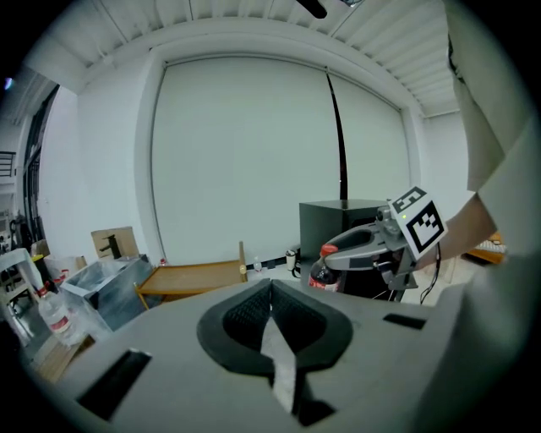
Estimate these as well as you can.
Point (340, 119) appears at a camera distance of 109.3cm.
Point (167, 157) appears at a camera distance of 80.7cm.
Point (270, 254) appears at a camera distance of 114.3cm.
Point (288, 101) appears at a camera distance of 96.1cm.
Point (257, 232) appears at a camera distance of 108.2cm.
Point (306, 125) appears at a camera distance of 104.1cm.
